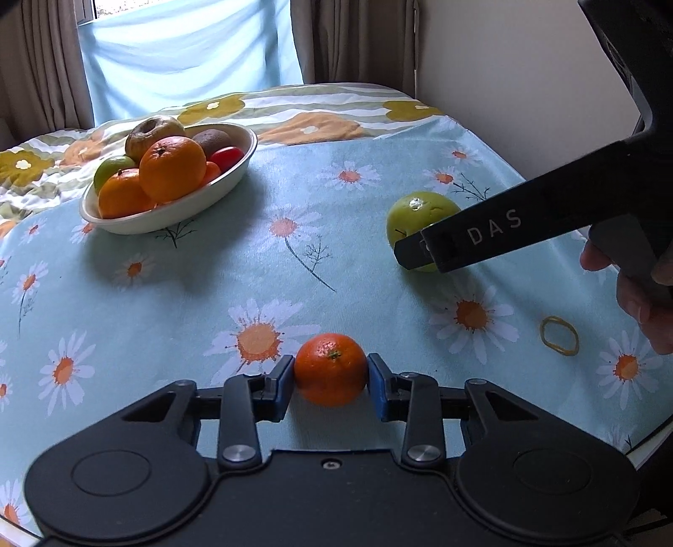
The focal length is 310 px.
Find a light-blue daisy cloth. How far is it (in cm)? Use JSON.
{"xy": [106, 318], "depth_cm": 18.9}
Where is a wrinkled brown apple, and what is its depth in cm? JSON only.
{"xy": [155, 128], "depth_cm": 26.7}
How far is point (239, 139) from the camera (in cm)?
30.4
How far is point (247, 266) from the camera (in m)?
0.218
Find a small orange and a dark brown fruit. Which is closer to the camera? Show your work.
Small orange: pixel (330, 365), depth ≈ 13.0 cm
Dark brown fruit: pixel (211, 139), depth ≈ 28.2 cm
Depths: 13.0 < 28.2
Answer: small orange
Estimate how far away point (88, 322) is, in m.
0.186
